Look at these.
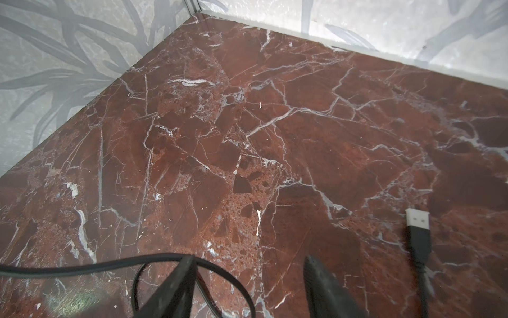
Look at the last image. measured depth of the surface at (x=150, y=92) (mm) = 393
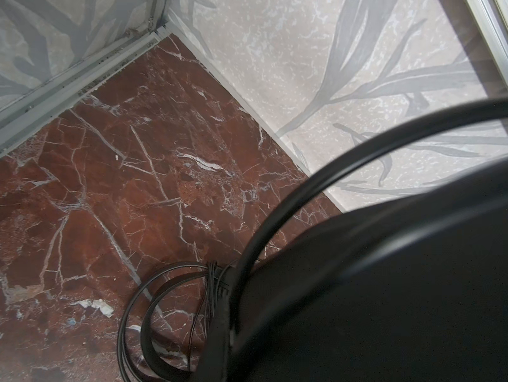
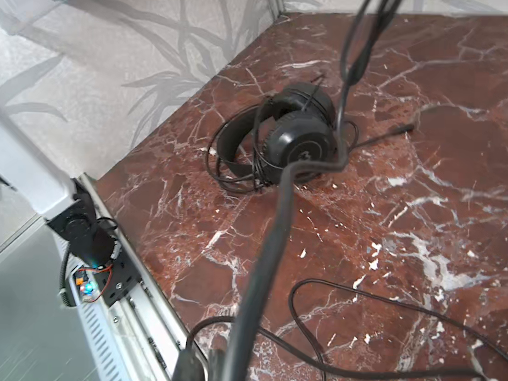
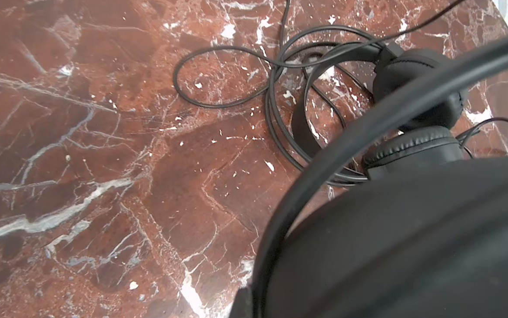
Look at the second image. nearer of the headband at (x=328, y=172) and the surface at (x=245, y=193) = headband at (x=328, y=172)
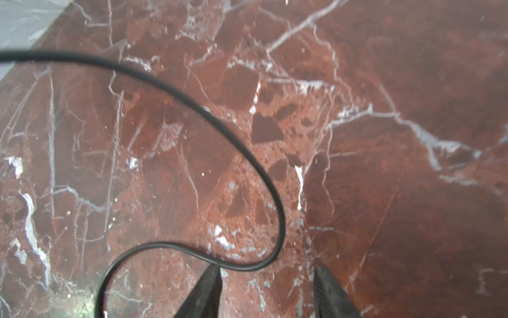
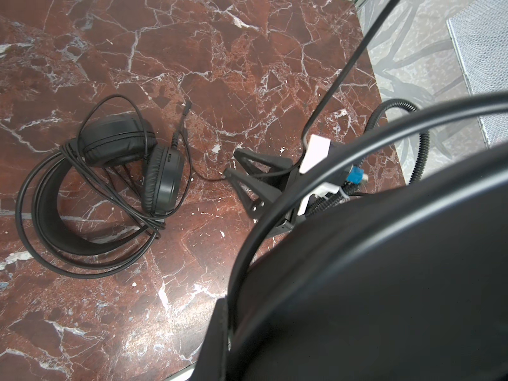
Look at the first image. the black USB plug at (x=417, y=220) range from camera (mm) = 165
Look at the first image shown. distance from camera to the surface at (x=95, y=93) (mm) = 510
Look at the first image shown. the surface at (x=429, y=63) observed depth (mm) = 256
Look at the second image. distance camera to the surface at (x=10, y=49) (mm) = 267
